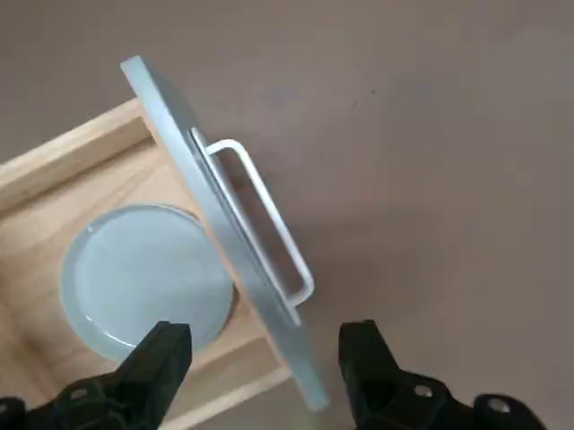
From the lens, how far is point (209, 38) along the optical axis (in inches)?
20.75

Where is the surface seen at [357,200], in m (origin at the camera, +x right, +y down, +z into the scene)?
(0.112, -0.031, 0.576)

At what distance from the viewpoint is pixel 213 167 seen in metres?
0.298

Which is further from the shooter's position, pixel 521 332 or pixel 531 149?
pixel 521 332

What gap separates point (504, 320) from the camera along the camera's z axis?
624 millimetres

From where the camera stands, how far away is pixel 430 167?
0.575 m

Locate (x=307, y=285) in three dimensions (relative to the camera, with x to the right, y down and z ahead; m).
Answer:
(0.016, 0.063, 0.326)

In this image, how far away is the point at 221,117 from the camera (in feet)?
1.788

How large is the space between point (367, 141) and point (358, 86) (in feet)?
0.290

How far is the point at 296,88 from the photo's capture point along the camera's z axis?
54.5 cm

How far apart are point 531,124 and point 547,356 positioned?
429mm

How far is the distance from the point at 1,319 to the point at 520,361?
80.7 centimetres

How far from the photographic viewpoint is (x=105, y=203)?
0.386 m

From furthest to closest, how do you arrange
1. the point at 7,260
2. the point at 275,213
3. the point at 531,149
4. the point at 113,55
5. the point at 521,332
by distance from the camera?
the point at 521,332
the point at 531,149
the point at 113,55
the point at 7,260
the point at 275,213

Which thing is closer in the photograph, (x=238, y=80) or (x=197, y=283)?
(x=197, y=283)

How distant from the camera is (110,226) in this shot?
38.6 cm

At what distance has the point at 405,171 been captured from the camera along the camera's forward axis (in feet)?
1.883

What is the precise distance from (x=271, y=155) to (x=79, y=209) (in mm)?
283

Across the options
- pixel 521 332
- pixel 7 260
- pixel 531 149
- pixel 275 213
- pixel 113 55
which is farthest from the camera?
pixel 521 332

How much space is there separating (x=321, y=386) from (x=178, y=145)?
0.229m

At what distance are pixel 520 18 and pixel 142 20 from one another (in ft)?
1.938

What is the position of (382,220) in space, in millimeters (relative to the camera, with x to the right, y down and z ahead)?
(156, 3, 584)
